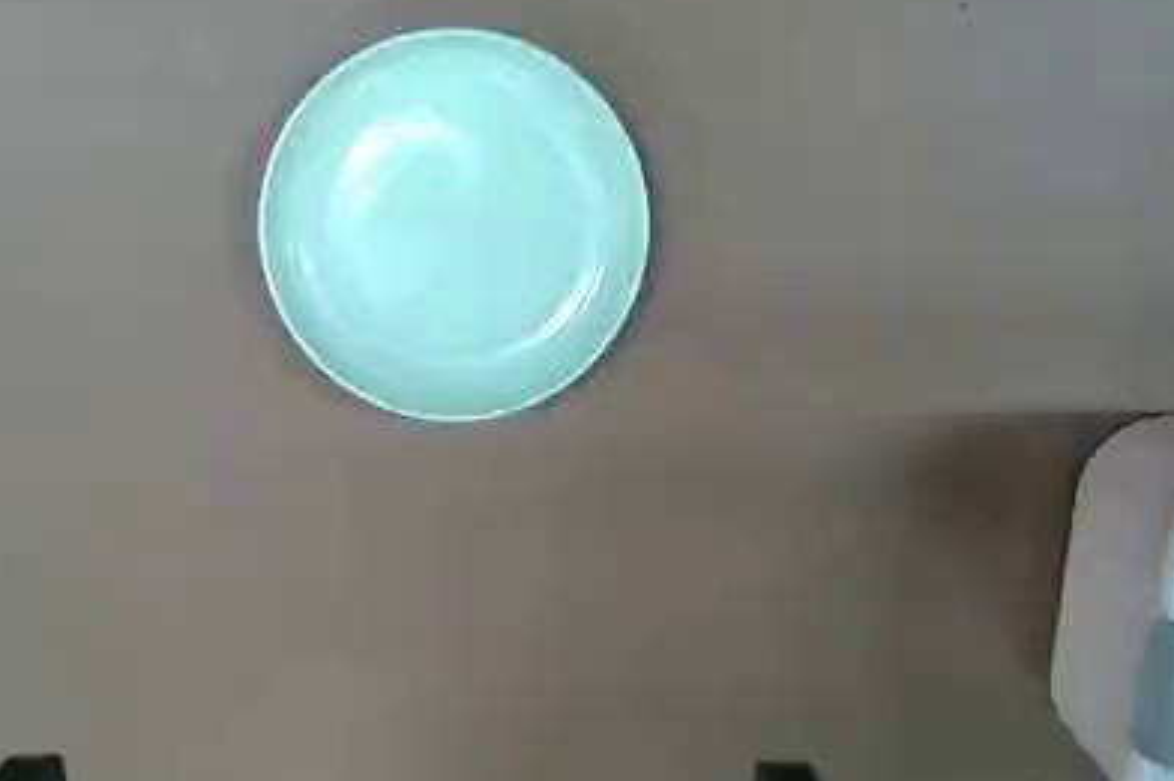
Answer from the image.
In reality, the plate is 20.1cm wide.
